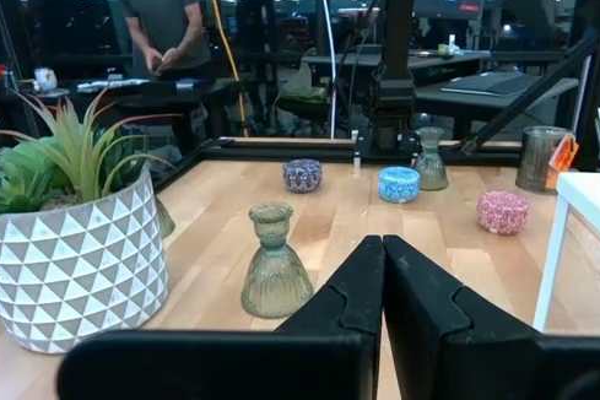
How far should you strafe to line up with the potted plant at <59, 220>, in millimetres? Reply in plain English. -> The left/right gap between the gripper fingers and the potted plant at <59, 220> measures 213 mm to the left.
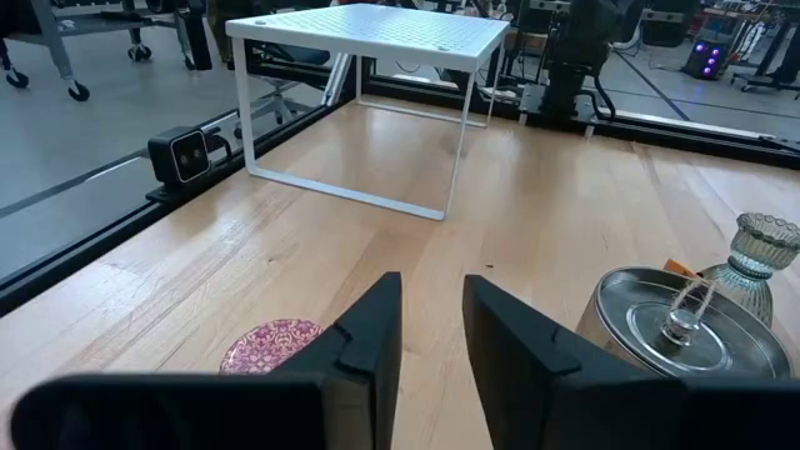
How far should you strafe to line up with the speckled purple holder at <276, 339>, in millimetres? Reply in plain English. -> The left/right gap between the gripper fingers and the speckled purple holder at <276, 339> measures 73 mm to the left.
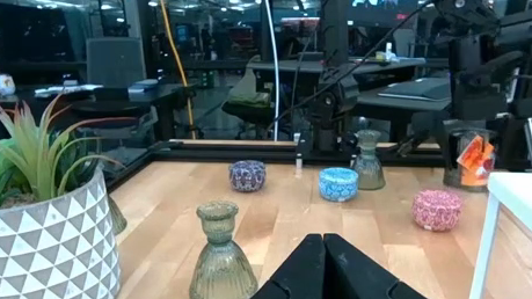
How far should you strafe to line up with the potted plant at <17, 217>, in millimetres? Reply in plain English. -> The left/right gap between the gripper fingers and the potted plant at <17, 217> measures 213 mm to the left.
